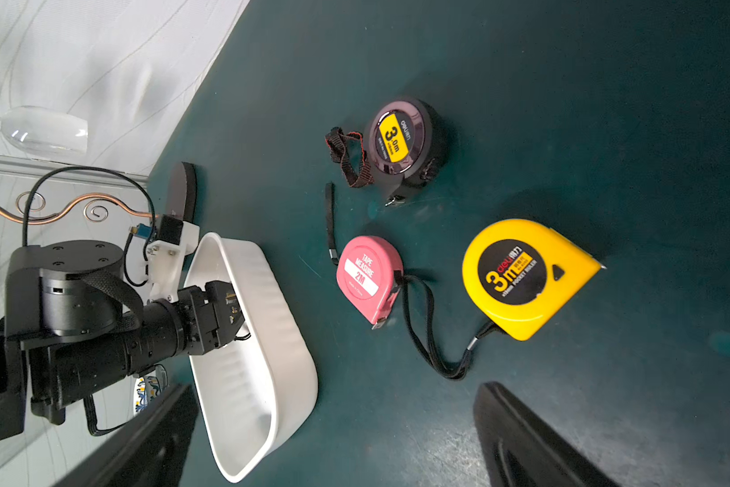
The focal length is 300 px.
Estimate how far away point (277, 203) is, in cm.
38.8
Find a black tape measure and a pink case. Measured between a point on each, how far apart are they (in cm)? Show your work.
Black tape measure: at (403, 152), depth: about 21.6 cm
Pink case: at (370, 260), depth: about 25.1 cm
Gap across the image: about 7.7 cm
Depth gap = 25.1 - 21.6 = 3.5 cm
Total distance = sqrt(gap across the image^2 + depth gap^2) = sqrt(7.7^2 + 3.5^2) = 8.5 cm
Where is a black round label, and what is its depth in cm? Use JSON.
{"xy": [513, 271], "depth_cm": 16.6}
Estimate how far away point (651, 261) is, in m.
0.15
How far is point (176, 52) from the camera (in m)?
0.55
